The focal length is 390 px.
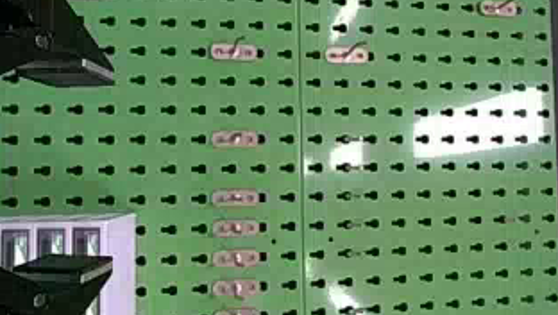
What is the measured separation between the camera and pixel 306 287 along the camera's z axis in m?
0.653

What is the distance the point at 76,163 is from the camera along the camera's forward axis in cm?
61.8

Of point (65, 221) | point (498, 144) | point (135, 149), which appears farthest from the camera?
point (498, 144)

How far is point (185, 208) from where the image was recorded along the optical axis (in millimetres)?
637

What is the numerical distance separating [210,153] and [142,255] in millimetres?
200

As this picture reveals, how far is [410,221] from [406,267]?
0.083m

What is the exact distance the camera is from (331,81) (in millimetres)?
686

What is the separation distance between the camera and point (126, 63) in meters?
0.642

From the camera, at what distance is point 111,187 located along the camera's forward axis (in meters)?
0.625

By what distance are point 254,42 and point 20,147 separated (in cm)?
41.9

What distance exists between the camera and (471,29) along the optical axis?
72.8 centimetres

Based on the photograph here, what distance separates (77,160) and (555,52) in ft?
3.125

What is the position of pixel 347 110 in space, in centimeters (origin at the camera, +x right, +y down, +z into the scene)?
(12.5, -8.6, 70.4)

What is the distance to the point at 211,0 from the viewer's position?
0.669 metres

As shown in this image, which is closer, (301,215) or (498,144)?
(301,215)

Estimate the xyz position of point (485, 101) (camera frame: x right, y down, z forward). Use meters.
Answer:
(0.385, -0.105, 0.722)

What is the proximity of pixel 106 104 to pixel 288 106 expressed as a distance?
30.3 centimetres

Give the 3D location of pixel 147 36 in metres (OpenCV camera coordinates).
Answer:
(-0.221, -0.202, 0.650)

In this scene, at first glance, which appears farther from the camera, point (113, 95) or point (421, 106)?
point (421, 106)

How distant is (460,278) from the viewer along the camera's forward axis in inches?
27.18

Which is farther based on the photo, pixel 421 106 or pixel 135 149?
pixel 421 106

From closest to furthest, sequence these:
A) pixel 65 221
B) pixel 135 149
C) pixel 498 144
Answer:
pixel 65 221
pixel 135 149
pixel 498 144

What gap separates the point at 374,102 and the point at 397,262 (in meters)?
0.286
